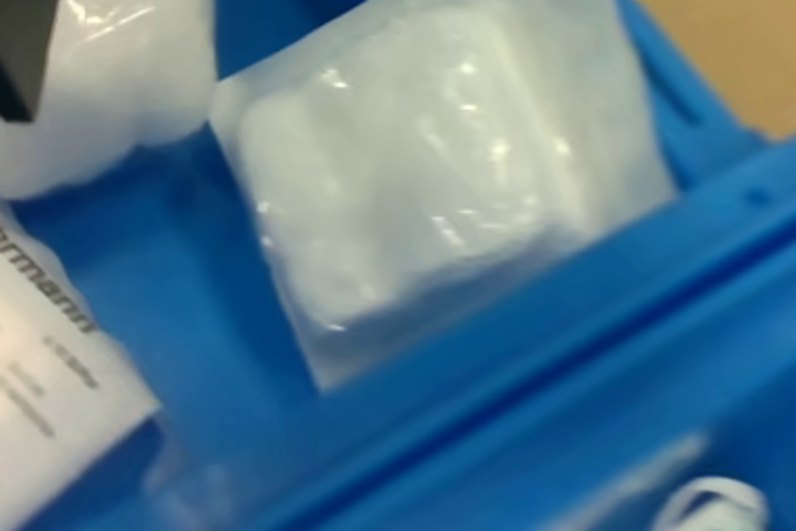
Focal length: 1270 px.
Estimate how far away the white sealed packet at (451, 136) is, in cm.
23.2
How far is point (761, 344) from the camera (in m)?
0.15
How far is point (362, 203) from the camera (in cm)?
22.9
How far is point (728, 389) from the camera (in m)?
0.15
